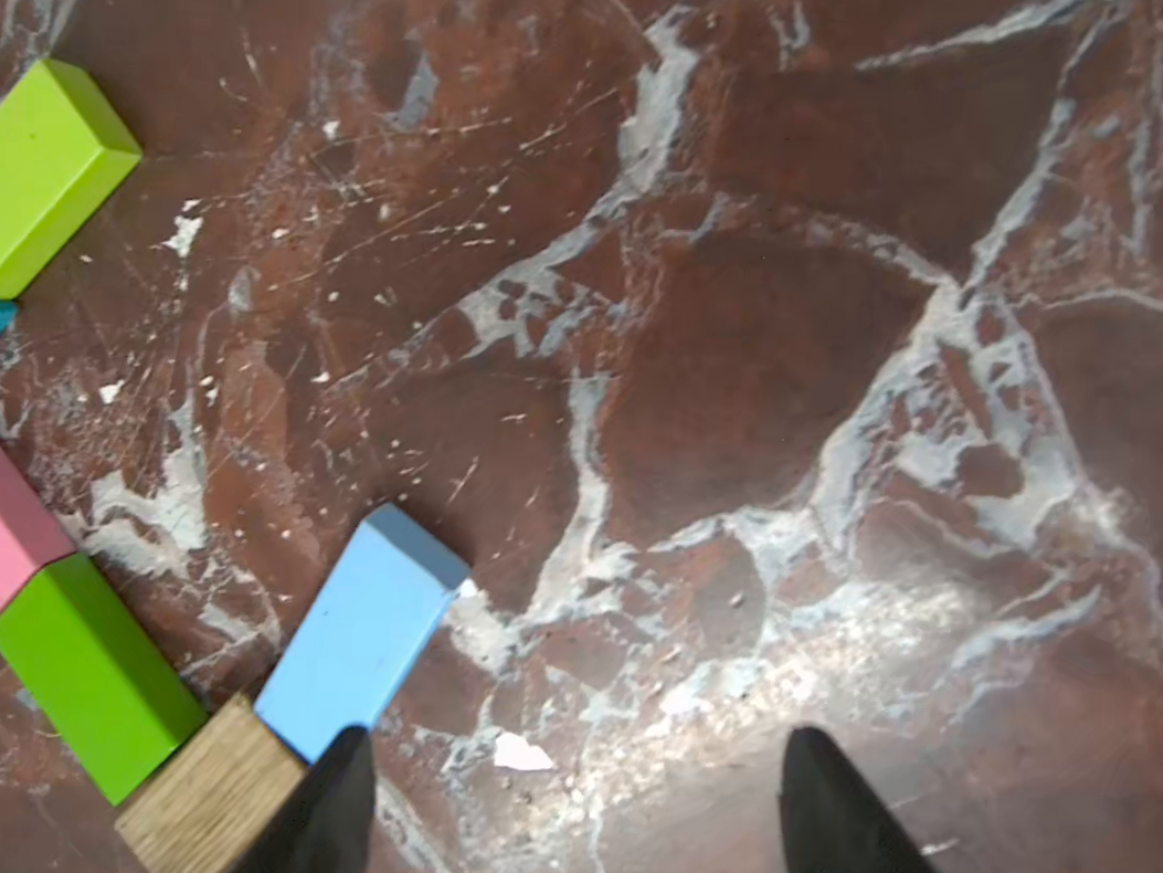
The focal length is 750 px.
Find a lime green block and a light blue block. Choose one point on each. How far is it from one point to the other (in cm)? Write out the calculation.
Lime green block: at (51, 150), depth ≈ 19.8 cm
Light blue block: at (397, 574), depth ≈ 18.7 cm
Gap across the image ≈ 13.9 cm
Depth gap = 19.8 - 18.7 = 1.1 cm
Total distance = sqrt(gap across the image^2 + depth gap^2) = sqrt(13.9^2 + 1.1^2) = 13.9 cm
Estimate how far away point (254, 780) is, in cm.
20.0
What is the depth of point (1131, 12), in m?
0.158
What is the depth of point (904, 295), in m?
0.172
